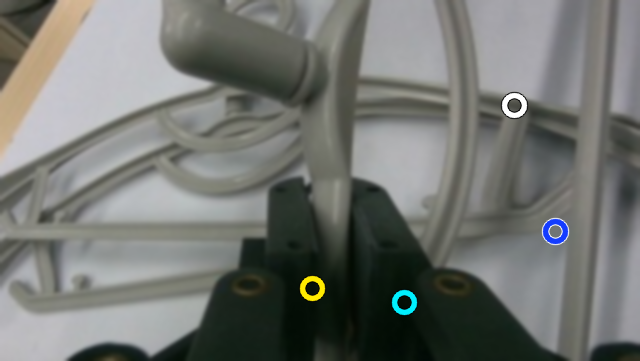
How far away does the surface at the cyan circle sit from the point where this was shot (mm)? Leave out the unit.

79

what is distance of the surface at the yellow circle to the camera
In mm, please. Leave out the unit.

78

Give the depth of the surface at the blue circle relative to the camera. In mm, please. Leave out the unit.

207

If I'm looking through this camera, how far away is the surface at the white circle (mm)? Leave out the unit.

221

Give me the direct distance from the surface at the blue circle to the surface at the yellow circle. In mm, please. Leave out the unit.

167

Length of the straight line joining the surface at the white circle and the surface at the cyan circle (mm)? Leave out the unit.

172

